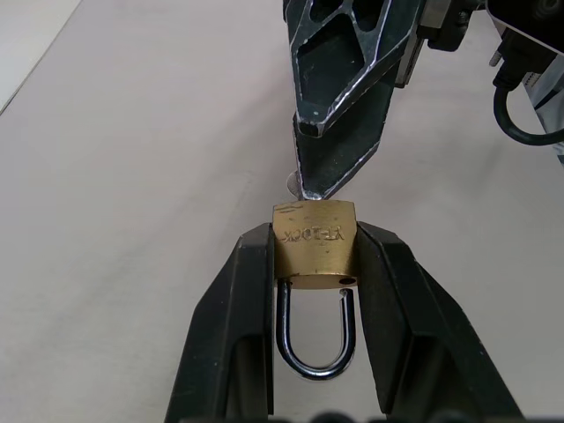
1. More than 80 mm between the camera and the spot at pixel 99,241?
Yes
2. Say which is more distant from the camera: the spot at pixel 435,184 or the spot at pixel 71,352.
The spot at pixel 435,184
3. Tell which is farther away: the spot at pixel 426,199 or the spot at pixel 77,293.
The spot at pixel 426,199
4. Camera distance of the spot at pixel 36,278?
170 mm
